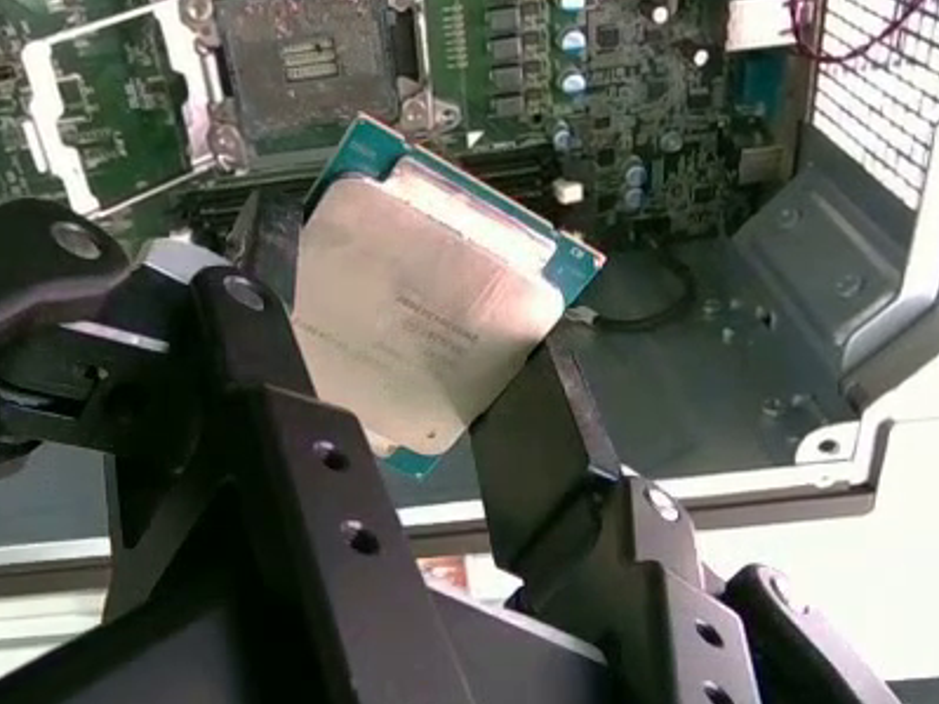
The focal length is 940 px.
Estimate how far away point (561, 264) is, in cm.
14.2
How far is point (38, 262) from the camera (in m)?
0.097
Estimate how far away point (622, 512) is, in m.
0.116
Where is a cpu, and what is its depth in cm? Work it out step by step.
Pixel: (434, 316)
Opposite edges: (300, 240), (516, 370)
Apparent span = √((516 − 300)² + (370 − 240)²) = 252 px
Physical span ≈ 4.1 cm
Depth = focal length × physical span / apparent span = 940 × 4.1 / 252 = 15.3 cm
